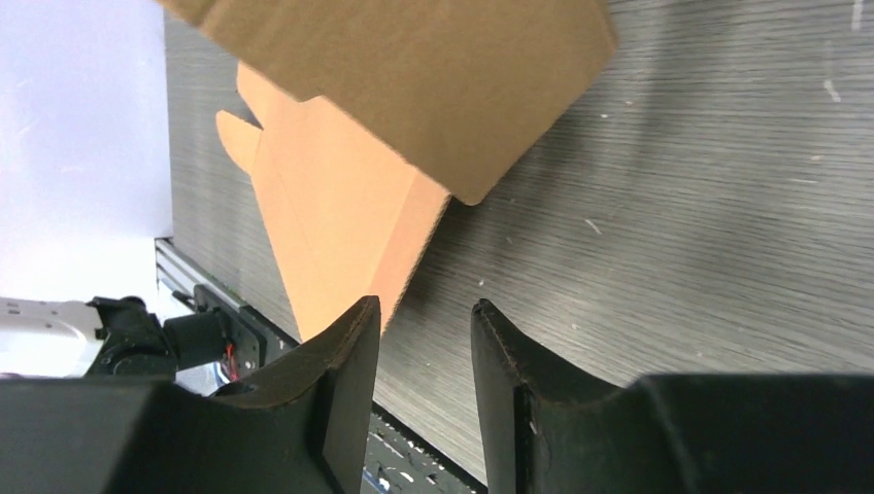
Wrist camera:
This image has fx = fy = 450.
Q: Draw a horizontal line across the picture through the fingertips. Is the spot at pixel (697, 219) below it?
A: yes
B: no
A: B: no
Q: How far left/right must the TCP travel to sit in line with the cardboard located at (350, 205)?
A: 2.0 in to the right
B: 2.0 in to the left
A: B: 2.0 in to the left
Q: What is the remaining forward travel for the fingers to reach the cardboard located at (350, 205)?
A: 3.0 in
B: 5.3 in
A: B: 5.3 in
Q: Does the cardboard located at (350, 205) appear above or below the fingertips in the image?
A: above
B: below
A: A: above
